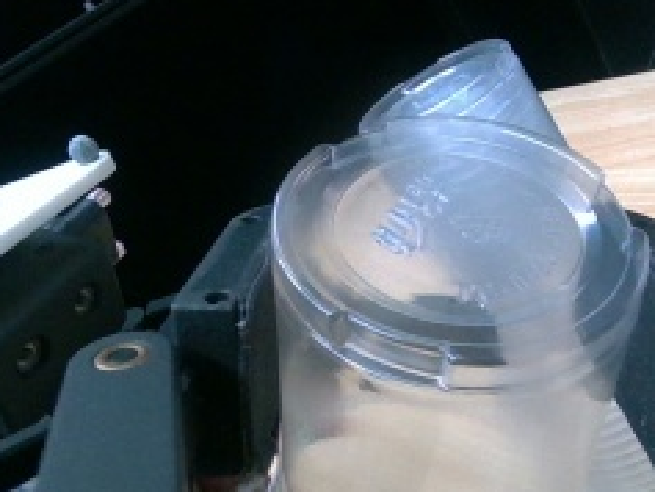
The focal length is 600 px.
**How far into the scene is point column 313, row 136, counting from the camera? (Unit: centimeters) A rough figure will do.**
129 cm.

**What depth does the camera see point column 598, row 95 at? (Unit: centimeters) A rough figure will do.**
53 cm.

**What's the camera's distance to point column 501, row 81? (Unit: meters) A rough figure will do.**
0.15 m.

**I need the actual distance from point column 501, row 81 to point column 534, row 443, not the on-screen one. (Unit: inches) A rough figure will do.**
4 in.

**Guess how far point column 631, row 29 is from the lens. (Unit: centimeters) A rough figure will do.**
145 cm.

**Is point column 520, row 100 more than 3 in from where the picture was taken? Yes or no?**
Yes.

